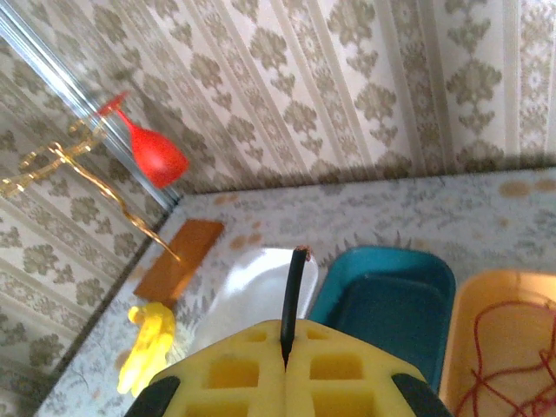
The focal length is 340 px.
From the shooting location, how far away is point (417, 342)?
1.387 ft

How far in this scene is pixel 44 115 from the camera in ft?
2.402

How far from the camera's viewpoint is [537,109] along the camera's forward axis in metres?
0.472

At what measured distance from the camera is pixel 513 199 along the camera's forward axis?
502 mm

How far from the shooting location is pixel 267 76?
1.928 feet

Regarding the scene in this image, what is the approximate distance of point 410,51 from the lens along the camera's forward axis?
47.5 cm

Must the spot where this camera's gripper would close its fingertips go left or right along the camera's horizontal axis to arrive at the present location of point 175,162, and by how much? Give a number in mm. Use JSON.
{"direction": "left", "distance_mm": 199}

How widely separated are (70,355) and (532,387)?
854 millimetres

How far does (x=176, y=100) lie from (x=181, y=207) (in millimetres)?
312

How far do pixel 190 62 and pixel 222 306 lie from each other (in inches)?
17.27

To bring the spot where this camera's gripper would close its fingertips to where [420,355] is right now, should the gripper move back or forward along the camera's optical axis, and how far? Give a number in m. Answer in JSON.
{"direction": "forward", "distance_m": 0.318}

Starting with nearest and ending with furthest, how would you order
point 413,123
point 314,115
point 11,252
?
point 413,123, point 314,115, point 11,252

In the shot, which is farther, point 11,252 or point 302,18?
point 11,252

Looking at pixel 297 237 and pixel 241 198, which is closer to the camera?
pixel 297 237

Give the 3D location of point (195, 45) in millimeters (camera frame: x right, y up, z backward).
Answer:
(-148, 285, -591)

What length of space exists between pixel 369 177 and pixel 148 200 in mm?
609

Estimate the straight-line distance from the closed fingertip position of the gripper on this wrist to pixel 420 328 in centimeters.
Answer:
40.2

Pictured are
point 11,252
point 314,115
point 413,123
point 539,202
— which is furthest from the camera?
point 11,252

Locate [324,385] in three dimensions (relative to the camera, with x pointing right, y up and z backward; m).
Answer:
(0.008, -0.032, -0.061)

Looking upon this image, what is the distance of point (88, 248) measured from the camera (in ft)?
2.628

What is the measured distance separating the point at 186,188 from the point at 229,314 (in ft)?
1.597

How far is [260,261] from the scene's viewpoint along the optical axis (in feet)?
1.937

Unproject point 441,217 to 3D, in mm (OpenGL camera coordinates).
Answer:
(256, -15, -537)

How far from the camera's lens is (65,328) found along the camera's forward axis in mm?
752

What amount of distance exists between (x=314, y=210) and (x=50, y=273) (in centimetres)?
58.6

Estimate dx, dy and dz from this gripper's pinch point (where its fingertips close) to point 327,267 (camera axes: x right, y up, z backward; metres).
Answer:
(0.077, -0.063, -0.476)

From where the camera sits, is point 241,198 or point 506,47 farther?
point 241,198
